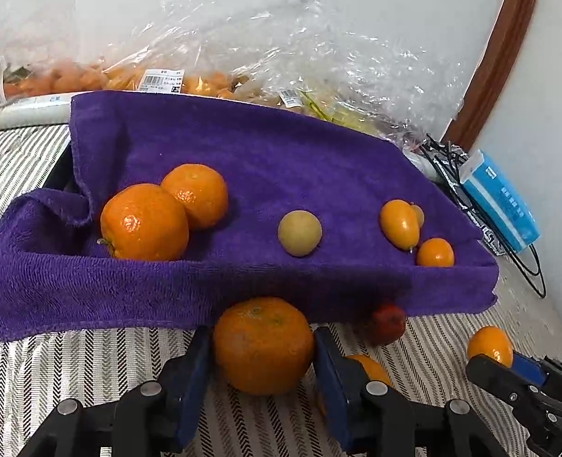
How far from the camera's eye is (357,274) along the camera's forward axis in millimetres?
135

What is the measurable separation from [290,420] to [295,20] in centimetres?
43.8

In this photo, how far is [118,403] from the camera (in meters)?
0.060

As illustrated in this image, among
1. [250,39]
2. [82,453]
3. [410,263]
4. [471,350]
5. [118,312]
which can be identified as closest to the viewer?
[82,453]

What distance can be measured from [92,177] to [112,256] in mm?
65

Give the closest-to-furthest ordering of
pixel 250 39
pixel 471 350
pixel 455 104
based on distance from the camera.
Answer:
pixel 471 350
pixel 250 39
pixel 455 104

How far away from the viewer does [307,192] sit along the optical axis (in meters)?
0.236

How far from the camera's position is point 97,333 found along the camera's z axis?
104 millimetres

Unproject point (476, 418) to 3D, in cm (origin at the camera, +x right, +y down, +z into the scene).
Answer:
(5.8, 5.2, 5.4)

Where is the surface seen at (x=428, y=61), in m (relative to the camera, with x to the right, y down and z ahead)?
(0.301, -0.348, 0.458)

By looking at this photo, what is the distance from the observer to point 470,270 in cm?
18.0

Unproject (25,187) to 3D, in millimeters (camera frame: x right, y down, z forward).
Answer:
(-187, -38, 148)

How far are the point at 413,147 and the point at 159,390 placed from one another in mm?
392

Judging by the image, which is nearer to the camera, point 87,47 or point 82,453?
point 82,453

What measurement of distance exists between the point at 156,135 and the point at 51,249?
15.5cm

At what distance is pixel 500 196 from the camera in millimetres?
333

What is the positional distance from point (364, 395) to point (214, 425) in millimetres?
65

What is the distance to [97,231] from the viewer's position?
0.133 meters

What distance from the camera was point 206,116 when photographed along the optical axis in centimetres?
25.0

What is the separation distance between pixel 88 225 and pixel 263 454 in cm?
13.8

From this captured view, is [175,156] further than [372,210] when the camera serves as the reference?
No

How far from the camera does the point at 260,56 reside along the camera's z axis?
33.1cm

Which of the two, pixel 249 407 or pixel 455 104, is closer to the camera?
pixel 249 407
